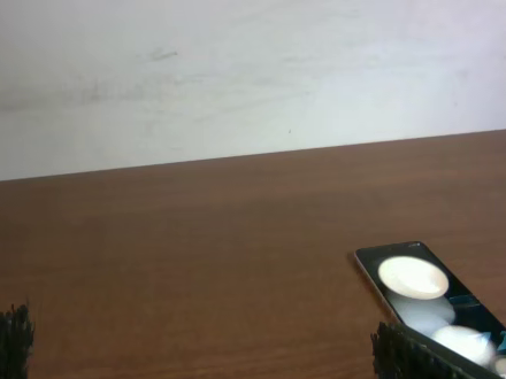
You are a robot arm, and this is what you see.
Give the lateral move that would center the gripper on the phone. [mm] 185 mm to the right, more or less.
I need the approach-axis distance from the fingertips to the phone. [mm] 174 mm ahead.
